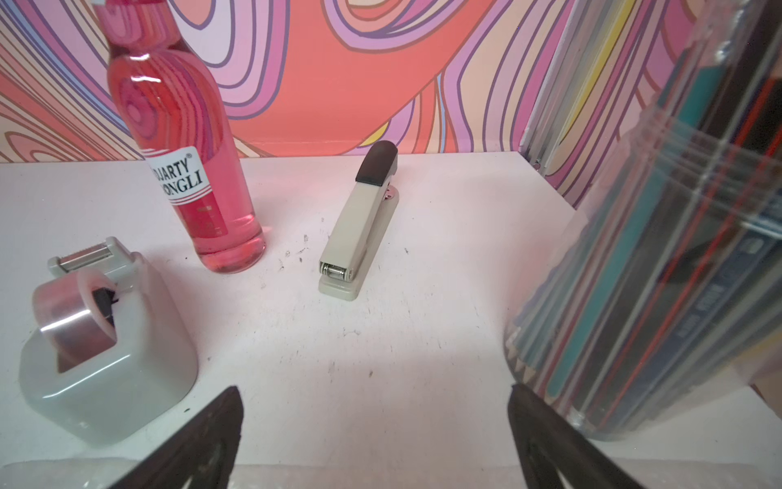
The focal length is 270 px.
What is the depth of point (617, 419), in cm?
14.1
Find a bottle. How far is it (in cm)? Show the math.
Pixel: (161, 82)
Edge pixels: (141, 150), (222, 104)
Apparent size = √((222 − 141)² + (150 − 104)²) = 93 px
True size ≈ 5.3 cm
Distance from the camera = focal length × true size ÷ apparent size = 270 × 5.3 ÷ 93 = 15.4 cm
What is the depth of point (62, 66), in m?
0.323
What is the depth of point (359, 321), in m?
0.207
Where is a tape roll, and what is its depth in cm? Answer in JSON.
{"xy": [74, 324], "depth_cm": 13.5}
